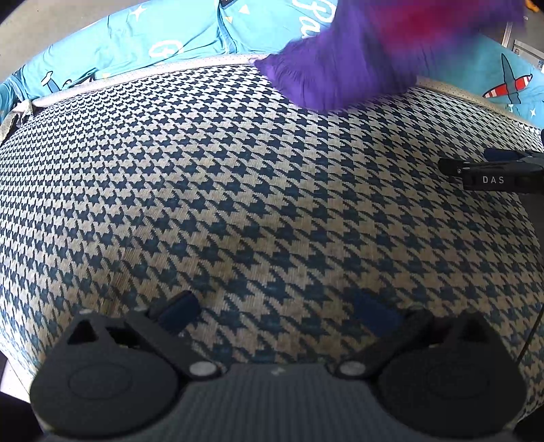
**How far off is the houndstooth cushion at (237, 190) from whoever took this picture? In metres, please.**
0.202 m.

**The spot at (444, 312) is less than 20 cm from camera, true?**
yes

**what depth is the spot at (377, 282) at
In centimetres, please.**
The spot at (377, 282) sits about 15.3 cm away.

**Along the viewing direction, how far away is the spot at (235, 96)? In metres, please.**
Its depth is about 0.293 m.

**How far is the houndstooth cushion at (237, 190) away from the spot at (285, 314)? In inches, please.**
About 4.3 in.

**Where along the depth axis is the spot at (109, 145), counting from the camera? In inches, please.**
Estimated at 10.1 in.

